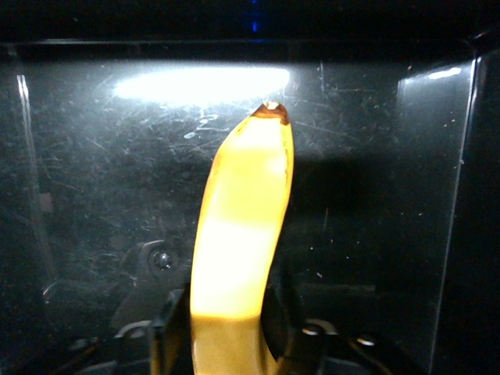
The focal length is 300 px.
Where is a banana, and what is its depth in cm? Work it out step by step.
Location: (248, 183)
Opposite edges: (197, 235), (276, 241)
Size in the image = √((276 − 197)² + (241 − 235)²) = 79 px
Physical size ≈ 3.2 cm
Distance = focal length × physical size / size in the image = 300 × 3.2 / 79 = 12.2 cm
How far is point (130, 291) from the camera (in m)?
0.167
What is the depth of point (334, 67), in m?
0.138
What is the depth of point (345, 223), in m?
0.153
